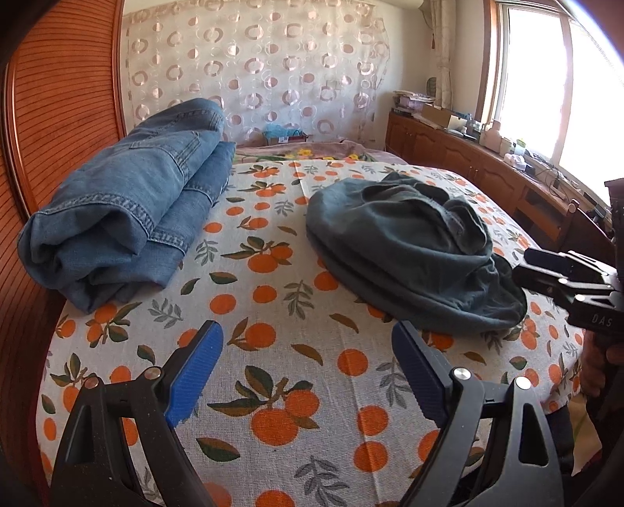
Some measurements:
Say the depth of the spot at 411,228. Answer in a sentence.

The spot at 411,228 appears at a camera distance of 156 mm.

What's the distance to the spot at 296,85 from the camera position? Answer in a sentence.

The spot at 296,85 is at a depth of 1447 mm.

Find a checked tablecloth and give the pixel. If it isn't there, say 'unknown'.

unknown

